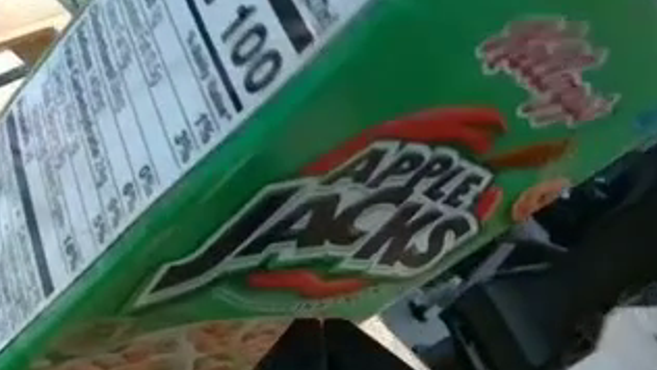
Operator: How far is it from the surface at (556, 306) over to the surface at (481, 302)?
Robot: Around 0.049 m
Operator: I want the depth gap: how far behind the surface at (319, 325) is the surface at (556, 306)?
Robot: Around 0.353 m
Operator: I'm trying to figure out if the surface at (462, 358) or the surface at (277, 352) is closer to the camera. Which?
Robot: The surface at (277, 352)
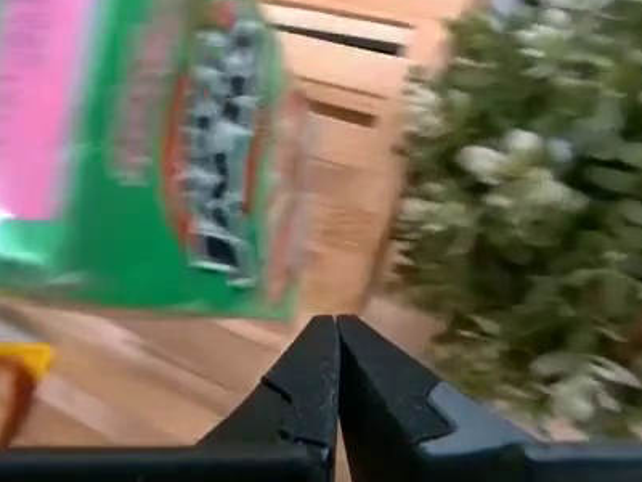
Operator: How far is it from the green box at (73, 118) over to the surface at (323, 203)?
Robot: Around 0.108 m
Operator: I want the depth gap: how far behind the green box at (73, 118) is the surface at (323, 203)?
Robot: Around 0.101 m
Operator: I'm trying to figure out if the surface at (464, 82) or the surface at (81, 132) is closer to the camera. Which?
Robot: The surface at (81, 132)
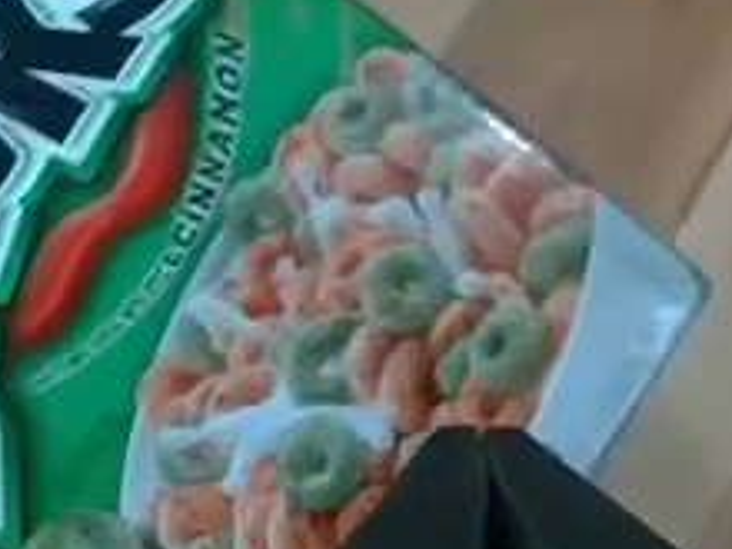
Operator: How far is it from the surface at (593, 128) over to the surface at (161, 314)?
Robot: Around 0.061 m
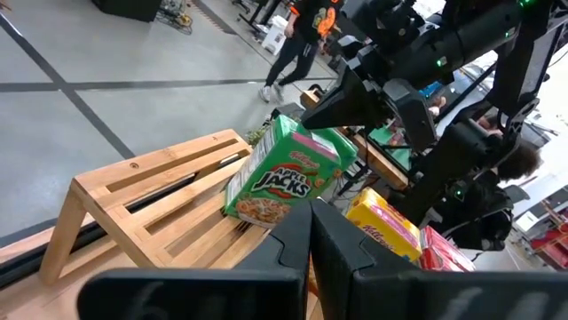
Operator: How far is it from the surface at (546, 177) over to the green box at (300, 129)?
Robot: Around 5.291 m
